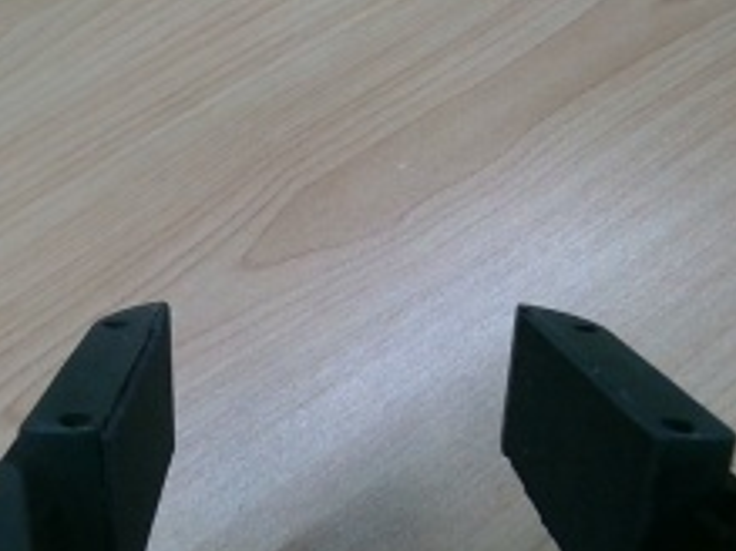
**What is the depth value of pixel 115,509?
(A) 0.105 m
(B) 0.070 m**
B

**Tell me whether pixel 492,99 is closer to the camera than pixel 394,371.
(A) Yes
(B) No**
B

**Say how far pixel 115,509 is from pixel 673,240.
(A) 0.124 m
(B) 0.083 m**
A

